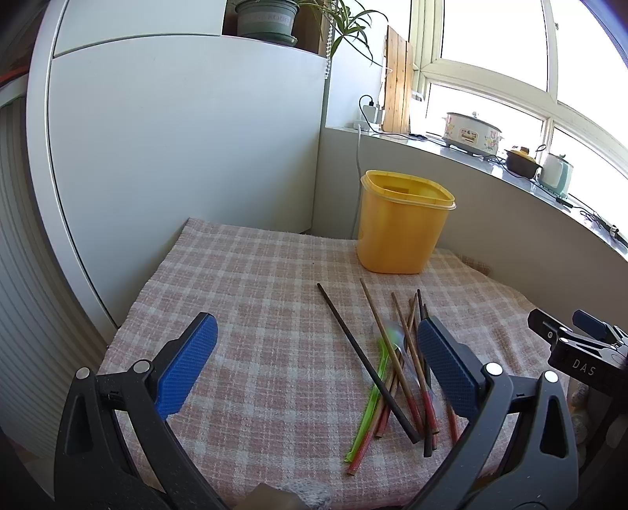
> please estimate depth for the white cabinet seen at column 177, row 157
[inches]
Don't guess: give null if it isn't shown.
16.6 inches
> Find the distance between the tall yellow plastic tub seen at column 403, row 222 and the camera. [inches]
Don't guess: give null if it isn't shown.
12.5 inches
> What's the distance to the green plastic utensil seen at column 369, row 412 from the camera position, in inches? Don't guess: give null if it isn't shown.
7.2 inches
